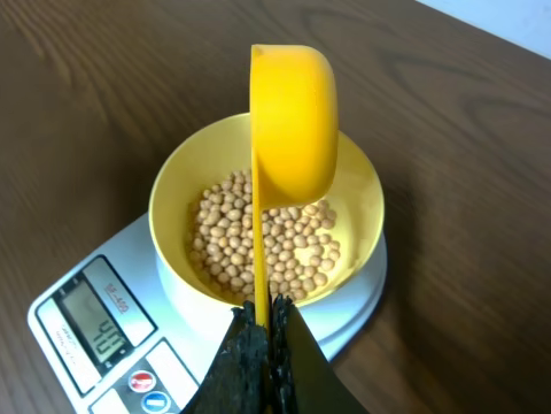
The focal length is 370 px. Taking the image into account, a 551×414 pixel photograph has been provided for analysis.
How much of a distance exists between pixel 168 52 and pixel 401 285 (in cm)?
32.3

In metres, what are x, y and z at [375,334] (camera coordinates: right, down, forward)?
(0.063, 0.080, 0.238)

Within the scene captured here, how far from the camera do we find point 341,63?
1.226 feet

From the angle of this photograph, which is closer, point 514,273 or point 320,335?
point 320,335

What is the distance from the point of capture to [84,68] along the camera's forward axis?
0.376 metres

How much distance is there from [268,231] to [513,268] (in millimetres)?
173

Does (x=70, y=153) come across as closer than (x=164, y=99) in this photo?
Yes

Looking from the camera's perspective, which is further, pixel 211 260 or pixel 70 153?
pixel 70 153

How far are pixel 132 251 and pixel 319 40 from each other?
29.0 cm

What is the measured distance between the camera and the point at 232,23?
412mm

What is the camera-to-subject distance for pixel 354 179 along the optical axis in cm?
20.9

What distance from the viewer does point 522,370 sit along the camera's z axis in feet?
0.747

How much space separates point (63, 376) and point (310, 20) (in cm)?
40.2

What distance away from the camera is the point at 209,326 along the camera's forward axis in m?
0.209

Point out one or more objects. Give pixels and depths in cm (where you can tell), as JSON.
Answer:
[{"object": "bowl", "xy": [173, 201], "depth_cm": 20.8}, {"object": "bright yellow scoop", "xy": [293, 115]}, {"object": "scale", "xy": [80, 334], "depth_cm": 22.1}]

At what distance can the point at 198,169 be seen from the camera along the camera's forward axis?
0.223m

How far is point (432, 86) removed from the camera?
0.355 metres

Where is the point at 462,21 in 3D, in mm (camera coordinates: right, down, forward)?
(199, -199, 405)
